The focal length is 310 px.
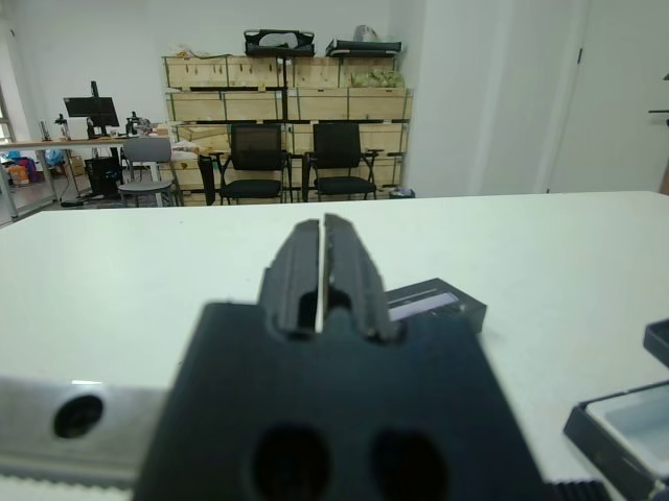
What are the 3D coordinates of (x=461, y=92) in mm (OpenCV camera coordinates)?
(1092, -1231, 2355)

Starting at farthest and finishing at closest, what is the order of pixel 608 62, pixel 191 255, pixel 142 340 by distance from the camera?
1. pixel 608 62
2. pixel 191 255
3. pixel 142 340

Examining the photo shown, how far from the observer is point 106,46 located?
3.088 meters

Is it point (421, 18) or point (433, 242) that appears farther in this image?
point (421, 18)

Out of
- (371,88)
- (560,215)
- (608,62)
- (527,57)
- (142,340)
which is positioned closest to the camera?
(142,340)

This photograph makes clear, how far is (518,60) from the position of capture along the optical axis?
7.094ft

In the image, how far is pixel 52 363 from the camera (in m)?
0.227

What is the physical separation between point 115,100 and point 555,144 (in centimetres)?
417.1

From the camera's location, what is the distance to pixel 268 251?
42.6 centimetres

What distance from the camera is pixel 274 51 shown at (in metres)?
2.527

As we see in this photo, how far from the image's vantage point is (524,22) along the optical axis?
6.821ft

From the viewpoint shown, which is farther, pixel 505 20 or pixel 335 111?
pixel 335 111

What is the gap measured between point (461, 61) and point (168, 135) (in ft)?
8.504

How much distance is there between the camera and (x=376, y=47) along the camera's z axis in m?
2.571

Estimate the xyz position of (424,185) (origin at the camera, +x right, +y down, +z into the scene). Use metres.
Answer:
(0.920, -0.586, 2.678)

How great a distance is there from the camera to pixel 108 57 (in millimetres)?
3129

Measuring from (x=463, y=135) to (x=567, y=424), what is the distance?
2721 millimetres

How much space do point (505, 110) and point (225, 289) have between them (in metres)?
2.711

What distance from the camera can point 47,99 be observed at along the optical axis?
10.667 ft

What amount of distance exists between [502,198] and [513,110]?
2140mm

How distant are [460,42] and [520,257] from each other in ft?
8.307

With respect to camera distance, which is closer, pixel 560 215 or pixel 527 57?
pixel 560 215

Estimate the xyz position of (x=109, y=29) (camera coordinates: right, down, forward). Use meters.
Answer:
(-2.112, -2.249, 3.030)
